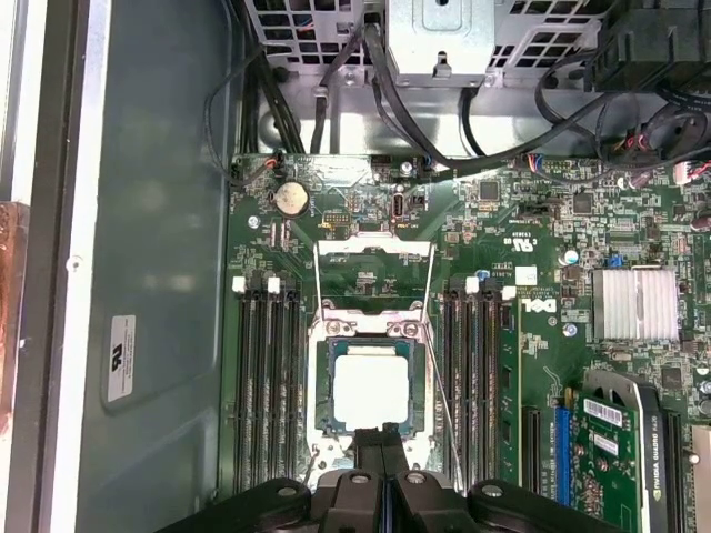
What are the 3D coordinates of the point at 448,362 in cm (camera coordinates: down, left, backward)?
(5.5, -5.7, -26.3)

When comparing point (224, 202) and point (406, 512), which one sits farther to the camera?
point (224, 202)

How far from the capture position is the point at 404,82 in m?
0.203

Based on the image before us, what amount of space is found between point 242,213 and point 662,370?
27.3cm

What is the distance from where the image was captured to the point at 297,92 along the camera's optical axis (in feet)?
0.979

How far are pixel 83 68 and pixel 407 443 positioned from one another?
0.234 meters

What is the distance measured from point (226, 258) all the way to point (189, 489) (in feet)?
0.430

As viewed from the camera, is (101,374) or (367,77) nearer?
(101,374)

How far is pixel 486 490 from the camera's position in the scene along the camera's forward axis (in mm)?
106

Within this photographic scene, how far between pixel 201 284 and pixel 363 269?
0.095 meters

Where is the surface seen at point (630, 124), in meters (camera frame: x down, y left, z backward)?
(-0.094, -0.178, -0.279)

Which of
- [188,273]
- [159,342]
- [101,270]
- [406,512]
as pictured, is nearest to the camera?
[406,512]

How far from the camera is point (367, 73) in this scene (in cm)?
29.3

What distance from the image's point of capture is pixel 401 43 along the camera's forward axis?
0.197m

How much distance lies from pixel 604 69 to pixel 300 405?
244 mm

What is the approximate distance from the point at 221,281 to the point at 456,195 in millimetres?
153

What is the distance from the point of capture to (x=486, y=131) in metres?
0.290

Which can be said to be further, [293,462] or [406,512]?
[293,462]

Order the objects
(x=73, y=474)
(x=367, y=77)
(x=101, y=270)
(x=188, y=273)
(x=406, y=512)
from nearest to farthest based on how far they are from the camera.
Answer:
(x=406, y=512), (x=73, y=474), (x=101, y=270), (x=188, y=273), (x=367, y=77)

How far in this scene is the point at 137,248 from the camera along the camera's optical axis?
16.5cm

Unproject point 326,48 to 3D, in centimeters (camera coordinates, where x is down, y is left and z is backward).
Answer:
(-13.7, 1.7, -27.0)

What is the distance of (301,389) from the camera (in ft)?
0.869

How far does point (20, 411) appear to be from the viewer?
0.390ft
